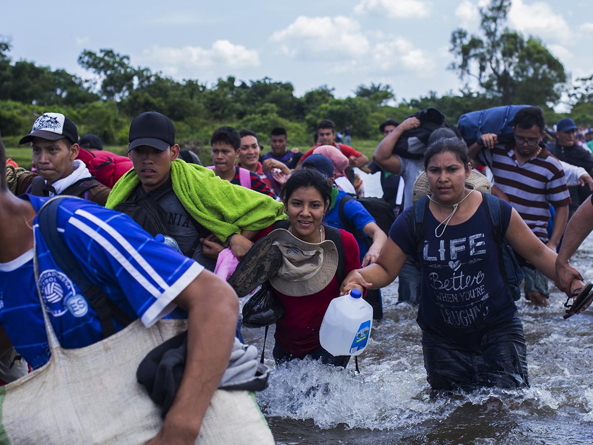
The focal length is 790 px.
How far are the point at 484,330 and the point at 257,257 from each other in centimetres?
147

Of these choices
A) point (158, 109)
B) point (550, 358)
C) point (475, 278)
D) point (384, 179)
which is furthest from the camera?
point (158, 109)

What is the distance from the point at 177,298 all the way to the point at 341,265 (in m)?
3.11

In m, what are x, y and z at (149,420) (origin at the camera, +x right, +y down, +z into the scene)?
(-0.34, 0.46, 1.85)

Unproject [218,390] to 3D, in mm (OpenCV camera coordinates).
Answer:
(-189, 408, 1915)

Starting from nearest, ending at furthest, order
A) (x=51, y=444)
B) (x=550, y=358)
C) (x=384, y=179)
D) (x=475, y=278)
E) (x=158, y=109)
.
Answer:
1. (x=51, y=444)
2. (x=475, y=278)
3. (x=550, y=358)
4. (x=384, y=179)
5. (x=158, y=109)

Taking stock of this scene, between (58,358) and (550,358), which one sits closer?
(58,358)

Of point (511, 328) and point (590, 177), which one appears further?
point (590, 177)

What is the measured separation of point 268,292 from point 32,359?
2.93 meters

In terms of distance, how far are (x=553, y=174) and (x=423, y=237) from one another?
3.14 meters

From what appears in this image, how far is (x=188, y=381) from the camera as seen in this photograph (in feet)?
5.88

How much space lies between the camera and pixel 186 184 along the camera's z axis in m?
5.29

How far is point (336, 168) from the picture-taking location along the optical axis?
947cm

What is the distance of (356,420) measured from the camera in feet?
17.3

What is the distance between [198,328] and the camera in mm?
1826

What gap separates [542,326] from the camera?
8125mm

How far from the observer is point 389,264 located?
4.89 m

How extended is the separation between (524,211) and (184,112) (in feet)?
135

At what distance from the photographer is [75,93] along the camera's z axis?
176 feet

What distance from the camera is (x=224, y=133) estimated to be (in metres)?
7.65

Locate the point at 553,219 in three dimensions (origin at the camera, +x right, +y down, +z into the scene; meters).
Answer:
(2.67, -0.03, 8.23)

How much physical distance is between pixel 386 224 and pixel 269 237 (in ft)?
7.78

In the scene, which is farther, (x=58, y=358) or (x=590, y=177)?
(x=590, y=177)
